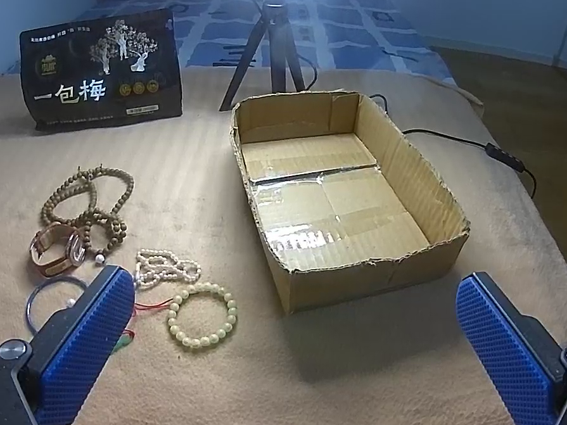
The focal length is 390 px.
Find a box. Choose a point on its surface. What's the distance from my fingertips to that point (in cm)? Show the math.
Where the fingertips would meet: pixel (295, 263), depth ≈ 12.9 cm
Box: pixel (353, 217), depth ≈ 39.1 cm
Ahead = object depth - fingertip depth = 39.1 - 12.9 = 26.2 cm
Right of the fingertips ≈ 6.2 cm
Down from the fingertips ≈ 2.7 cm
Straight-line distance = √(ahead² + right² + down²) = √(26.2² + 6.2² + 2.7²) = 27.1 cm
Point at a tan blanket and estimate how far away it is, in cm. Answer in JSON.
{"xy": [360, 417], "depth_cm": 23.3}
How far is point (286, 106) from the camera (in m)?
0.479
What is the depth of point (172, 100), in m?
0.527
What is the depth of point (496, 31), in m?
1.734
